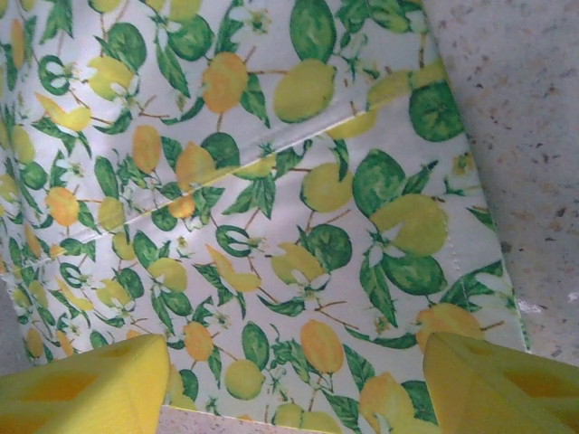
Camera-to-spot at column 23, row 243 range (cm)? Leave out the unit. 24.5
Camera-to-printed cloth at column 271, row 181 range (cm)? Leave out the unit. 14.4
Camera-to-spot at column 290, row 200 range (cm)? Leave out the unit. 14.3
